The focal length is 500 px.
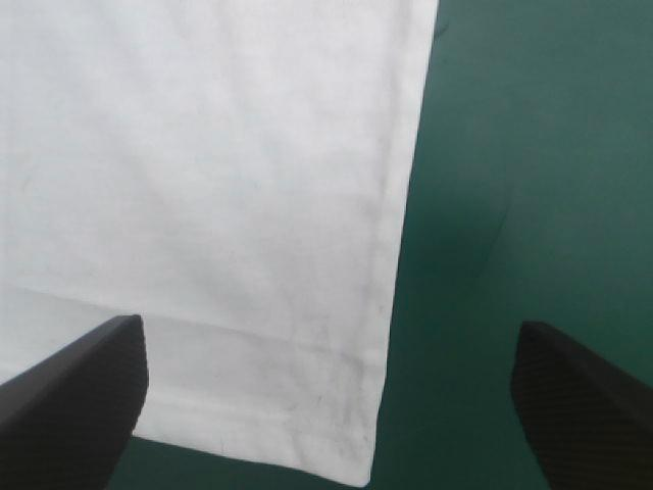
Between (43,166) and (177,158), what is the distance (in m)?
0.055

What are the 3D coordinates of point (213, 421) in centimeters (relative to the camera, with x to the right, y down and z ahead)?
(-4.7, 8.4, 21.3)

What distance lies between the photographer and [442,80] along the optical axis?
0.601 ft

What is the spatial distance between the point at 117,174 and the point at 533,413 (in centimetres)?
16.2

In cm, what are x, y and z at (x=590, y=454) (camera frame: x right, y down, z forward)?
(4.8, 4.2, 9.1)

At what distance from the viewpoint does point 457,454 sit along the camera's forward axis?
209mm

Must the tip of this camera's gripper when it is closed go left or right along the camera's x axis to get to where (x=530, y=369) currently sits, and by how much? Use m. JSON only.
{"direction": "right", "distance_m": 0.044}

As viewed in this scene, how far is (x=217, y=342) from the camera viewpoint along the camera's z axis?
0.686 ft

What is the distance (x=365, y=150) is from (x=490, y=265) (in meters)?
0.066

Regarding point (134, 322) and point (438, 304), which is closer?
point (134, 322)

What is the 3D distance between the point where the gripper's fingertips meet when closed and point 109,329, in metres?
0.050

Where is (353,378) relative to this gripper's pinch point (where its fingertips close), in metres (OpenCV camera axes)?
(0.010, 0.031, 0.081)

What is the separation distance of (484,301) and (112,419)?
140 mm

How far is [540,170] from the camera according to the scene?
18.6cm

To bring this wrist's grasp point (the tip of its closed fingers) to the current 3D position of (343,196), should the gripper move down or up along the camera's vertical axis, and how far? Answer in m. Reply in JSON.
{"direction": "up", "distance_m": 0.041}

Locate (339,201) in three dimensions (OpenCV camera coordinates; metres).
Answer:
(0.005, -0.007, 0.190)

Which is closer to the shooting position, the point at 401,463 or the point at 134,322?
the point at 134,322

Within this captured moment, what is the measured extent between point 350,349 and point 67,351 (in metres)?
0.122

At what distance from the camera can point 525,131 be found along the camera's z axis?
0.602 feet

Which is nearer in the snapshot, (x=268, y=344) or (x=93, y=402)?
(x=93, y=402)

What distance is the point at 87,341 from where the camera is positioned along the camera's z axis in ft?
0.336

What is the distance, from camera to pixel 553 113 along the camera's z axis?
0.595ft

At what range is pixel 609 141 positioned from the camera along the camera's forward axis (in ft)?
0.595

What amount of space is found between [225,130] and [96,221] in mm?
66

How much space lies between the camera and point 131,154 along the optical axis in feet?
0.632
